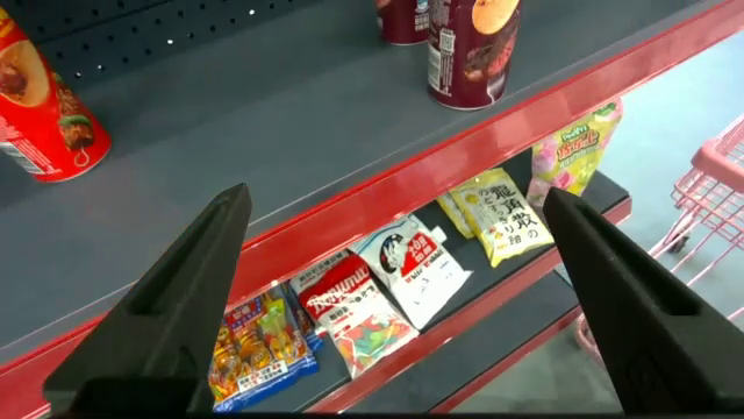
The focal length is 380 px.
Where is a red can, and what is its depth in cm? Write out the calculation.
Position in the image: (473, 27)
Opposite edges: (429, 54), (510, 54)
Size in the image = 510 − 429 = 81 px
Physical size ≈ 5.9 cm
Depth = focal length × physical size / size in the image = 380 × 5.9 / 81 = 27.7 cm
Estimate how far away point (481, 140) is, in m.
0.305
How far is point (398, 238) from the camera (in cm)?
68.2
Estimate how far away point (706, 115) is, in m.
1.547
